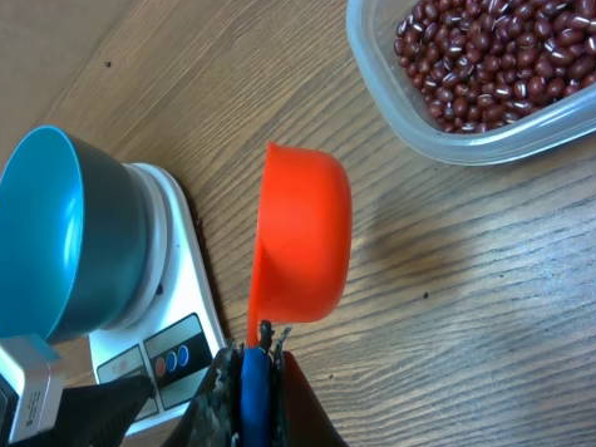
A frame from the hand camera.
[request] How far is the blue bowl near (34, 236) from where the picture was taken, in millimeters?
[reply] 351 millimeters
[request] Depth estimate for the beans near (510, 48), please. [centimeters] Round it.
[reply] 17 centimeters
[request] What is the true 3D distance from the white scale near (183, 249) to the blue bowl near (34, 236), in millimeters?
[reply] 158 millimeters
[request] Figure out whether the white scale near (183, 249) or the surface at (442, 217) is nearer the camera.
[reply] the surface at (442, 217)
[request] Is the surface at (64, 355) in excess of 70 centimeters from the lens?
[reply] no
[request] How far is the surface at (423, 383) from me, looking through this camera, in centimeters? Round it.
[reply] 22 centimeters
